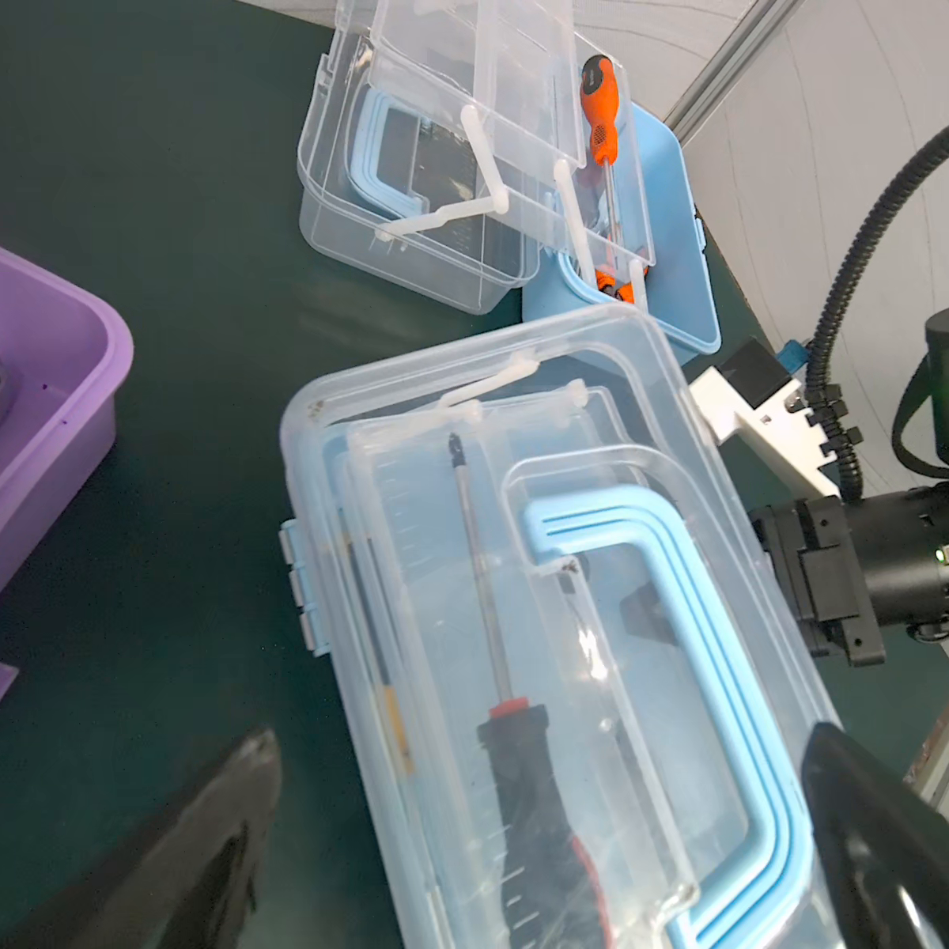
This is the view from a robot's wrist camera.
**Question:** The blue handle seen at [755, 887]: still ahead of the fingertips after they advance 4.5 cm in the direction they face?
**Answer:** nope

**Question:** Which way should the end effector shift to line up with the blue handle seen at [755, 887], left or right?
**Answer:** right

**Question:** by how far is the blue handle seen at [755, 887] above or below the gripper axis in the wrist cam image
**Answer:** 9.1 cm down

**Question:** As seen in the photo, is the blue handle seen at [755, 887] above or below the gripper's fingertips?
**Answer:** below

